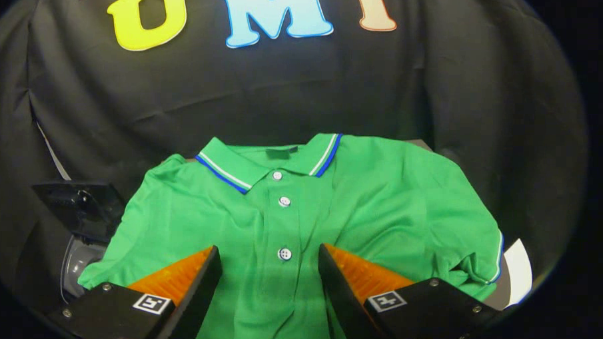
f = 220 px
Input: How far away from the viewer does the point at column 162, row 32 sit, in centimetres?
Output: The depth is 47.8cm.
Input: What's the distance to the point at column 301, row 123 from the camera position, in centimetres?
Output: Depth: 79.0cm.
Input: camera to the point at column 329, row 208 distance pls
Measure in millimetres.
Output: Roughly 189mm.
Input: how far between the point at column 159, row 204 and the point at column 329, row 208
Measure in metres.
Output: Around 0.175m.
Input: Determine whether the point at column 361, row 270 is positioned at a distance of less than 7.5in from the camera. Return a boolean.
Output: true
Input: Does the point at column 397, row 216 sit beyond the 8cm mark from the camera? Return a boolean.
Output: true
